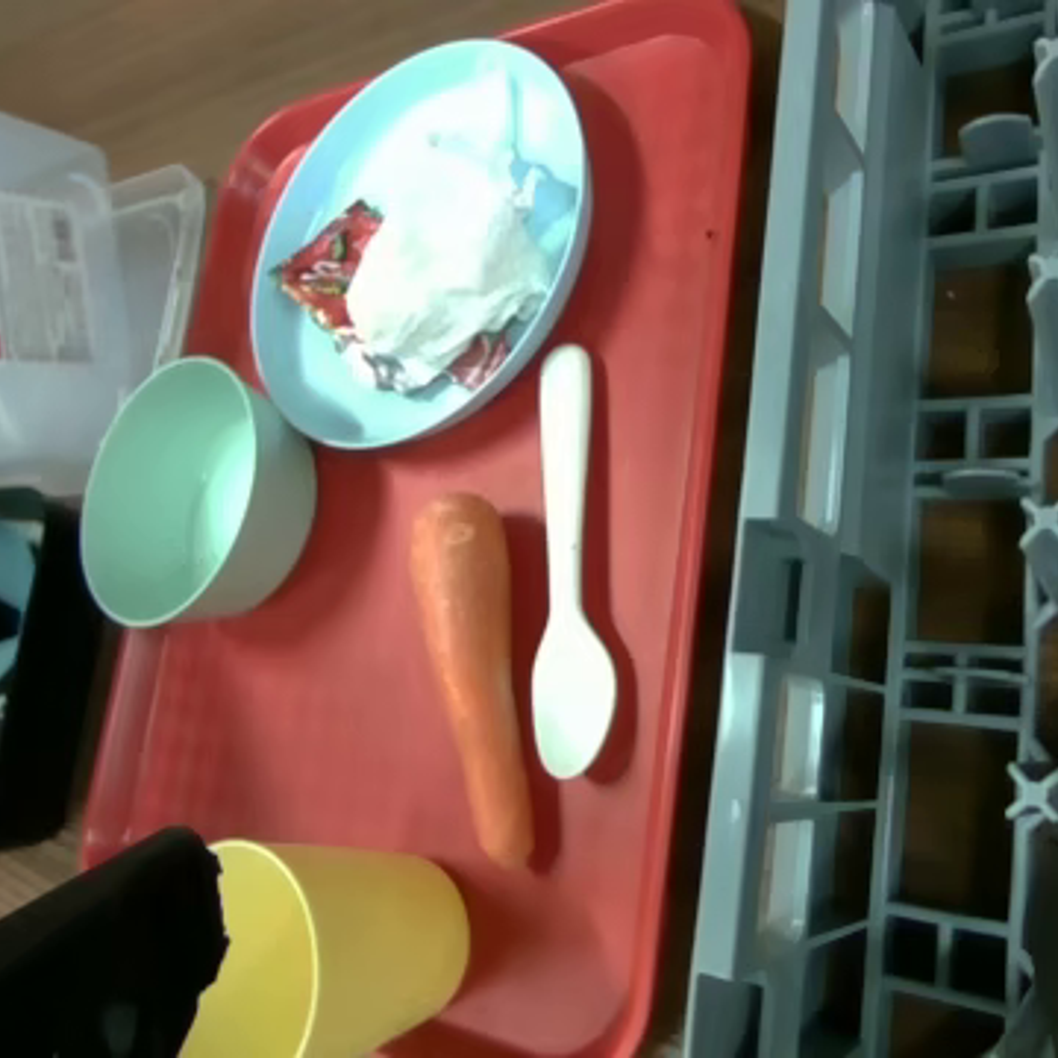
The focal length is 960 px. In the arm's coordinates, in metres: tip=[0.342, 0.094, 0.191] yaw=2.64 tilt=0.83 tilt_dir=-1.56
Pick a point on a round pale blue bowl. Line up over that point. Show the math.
Round pale blue bowl: at (357, 415)
Where the gripper would land: (958, 819)
Offset right in the picture ≈ -0.239 m
Offset up in the picture ≈ 0.164 m
Picture right, in the arm's axes = (cos(yaw), sin(yaw)) = (cos(2.64), sin(2.64)) = (-0.877, 0.481)
Picture up, in the arm's axes = (-sin(yaw), cos(yaw)) = (-0.481, -0.877)
Move = offset right · picture right + offset up · picture up = -0.239 · (-0.877, 0.481) + 0.164 · (-0.481, -0.877) = (0.131, -0.259) m
Target = tip + move = (0.342, 0.094) + (0.131, -0.259) = (0.473, -0.165) m
Length of the move = √(0.131² + (-0.259)²) = 0.290 m
Lined up before the move (within 0.02 m)? 0.290 ≥ 0.02, so no
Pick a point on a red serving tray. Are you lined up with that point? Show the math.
Red serving tray: at (280, 739)
Where the gripper would land: (958, 819)
Offset right in the picture ≈ -0.274 m
Offset up in the picture ≈ 0.027 m
Picture right, in the arm's axes = (cos(yaw), sin(yaw)) = (cos(2.64), sin(2.64)) = (-0.877, 0.481)
Picture up, in the arm's axes = (-sin(yaw), cos(yaw)) = (-0.481, -0.877)
Move = offset right · picture right + offset up · picture up = -0.274 · (-0.877, 0.481) + 0.027 · (-0.481, -0.877) = (0.227, -0.155) m
Target = tip + move = (0.342, 0.094) + (0.227, -0.155) = (0.569, -0.061) m
Length of the move = √(0.227² + (-0.155)²) = 0.275 m
Lined up (within 0.02 m)? 0.275 ≥ 0.02, so no
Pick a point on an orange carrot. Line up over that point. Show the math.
Orange carrot: at (462, 568)
Where the gripper would land: (958, 819)
Offset right in the picture ≈ -0.155 m
Offset up in the picture ≈ 0.080 m
Picture right, in the arm's axes = (cos(yaw), sin(yaw)) = (cos(2.64), sin(2.64)) = (-0.877, 0.481)
Picture up, in the arm's axes = (-sin(yaw), cos(yaw)) = (-0.481, -0.877)
Move = offset right · picture right + offset up · picture up = -0.155 · (-0.877, 0.481) + 0.080 · (-0.481, -0.877) = (0.097, -0.145) m
Target = tip + move = (0.342, 0.094) + (0.097, -0.145) = (0.439, -0.051) m
Length of the move = √(0.097² + (-0.145)²) = 0.174 m
Lined up before the move (within 0.02 m)? 0.174 ≥ 0.02, so no
